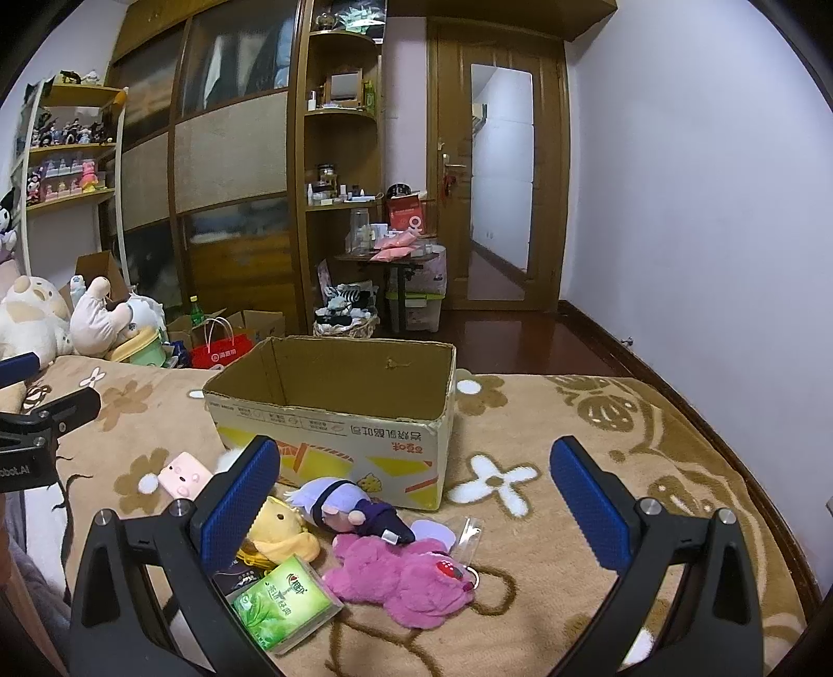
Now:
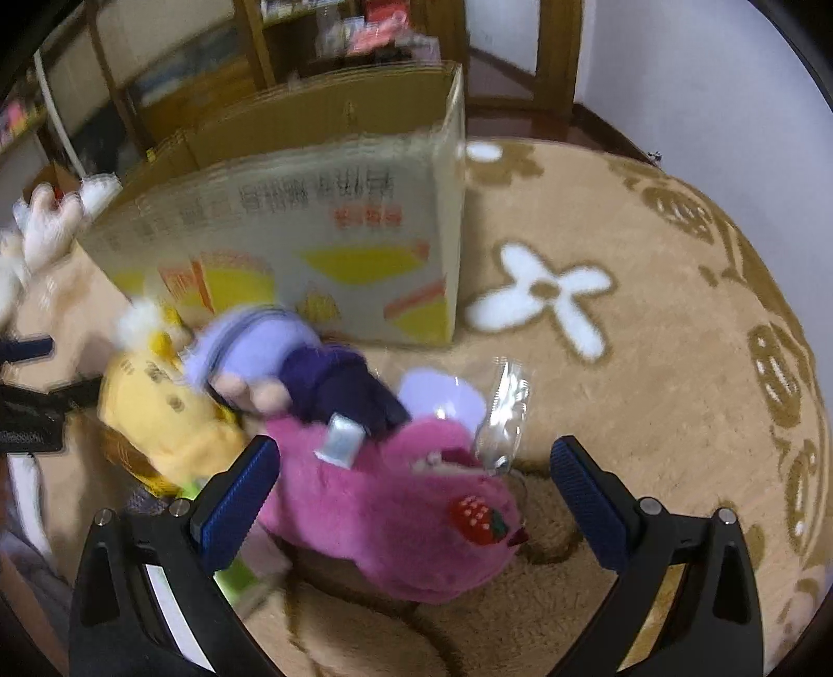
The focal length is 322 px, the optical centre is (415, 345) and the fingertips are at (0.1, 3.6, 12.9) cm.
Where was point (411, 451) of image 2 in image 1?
[417, 550]
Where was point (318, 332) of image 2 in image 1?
[369, 495]
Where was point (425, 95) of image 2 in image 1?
[436, 365]
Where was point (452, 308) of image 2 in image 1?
[440, 492]
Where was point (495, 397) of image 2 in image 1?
[461, 534]
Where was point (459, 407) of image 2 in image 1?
[442, 537]
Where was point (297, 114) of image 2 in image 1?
[356, 356]
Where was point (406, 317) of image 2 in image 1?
[417, 493]
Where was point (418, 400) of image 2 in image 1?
[419, 533]
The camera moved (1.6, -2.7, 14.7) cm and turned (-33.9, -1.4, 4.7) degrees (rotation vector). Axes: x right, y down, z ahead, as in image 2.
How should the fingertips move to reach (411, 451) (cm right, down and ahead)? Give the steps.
Match in image 1: (417, 550)
Lens distortion: too large to triangulate
Estimated depth ~ 11.3 cm
Right of the camera ~ -0.2 cm
Down from the camera ~ 3.9 cm
From the fingertips = (right, down, depth) - fingertips = (-0.2, 3.9, 11.3) - (0.1, 3.6, 12.9) = (-0.3, 0.3, -1.6) cm
Would the fingertips close on that exact spot? yes
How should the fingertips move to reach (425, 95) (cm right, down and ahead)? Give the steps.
Match in image 1: (436, 365)
Lens distortion: too large to triangulate
Estimated depth ~ 16.3 cm
Right of the camera ~ 0.6 cm
Down from the camera ~ -16.3 cm
From the fingertips = (right, down, depth) - fingertips = (0.6, -16.3, 16.3) - (0.1, 3.6, 12.9) = (0.5, -19.9, 3.4) cm
Would the fingertips close on that exact spot? no
